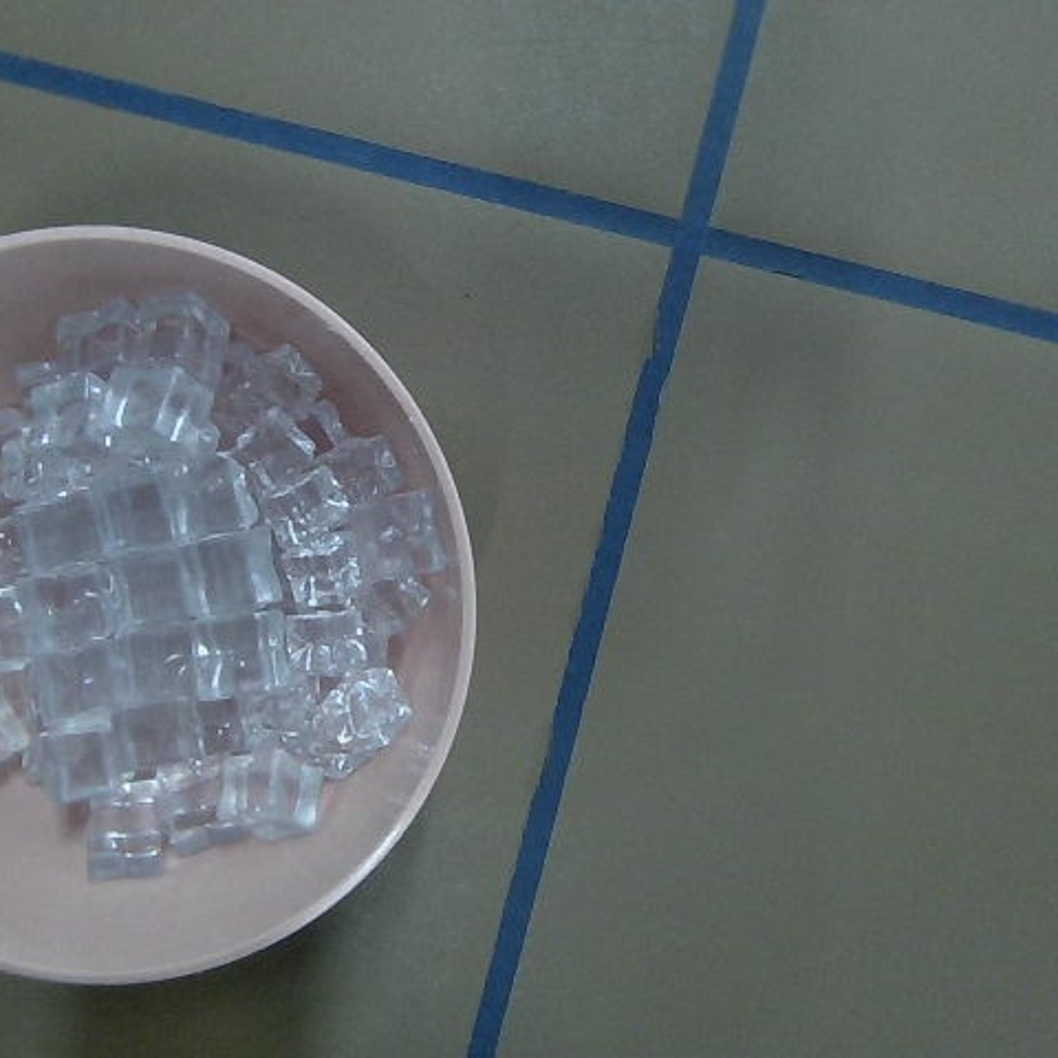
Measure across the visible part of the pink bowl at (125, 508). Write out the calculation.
Real size ≈ 20.0 cm
Edges: (125, 230), (125, 981)
Size in pixels = 981 - 230 = 751 px
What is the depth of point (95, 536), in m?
0.303
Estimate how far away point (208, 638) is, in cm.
30.6
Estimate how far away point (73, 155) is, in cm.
36.0
